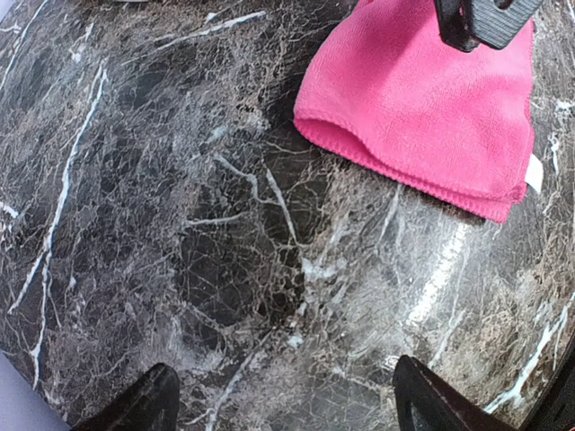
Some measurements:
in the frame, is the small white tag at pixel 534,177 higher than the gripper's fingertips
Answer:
Yes.
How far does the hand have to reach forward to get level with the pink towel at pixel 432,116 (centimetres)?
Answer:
10.7 cm.
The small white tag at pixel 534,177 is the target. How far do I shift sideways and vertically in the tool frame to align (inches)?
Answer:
Right: 6.6 in; up: 1.9 in.
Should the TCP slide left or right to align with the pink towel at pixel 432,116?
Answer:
Right.
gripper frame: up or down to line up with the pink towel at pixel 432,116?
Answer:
Up.
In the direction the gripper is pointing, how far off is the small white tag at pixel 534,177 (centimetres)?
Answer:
9.2 cm.
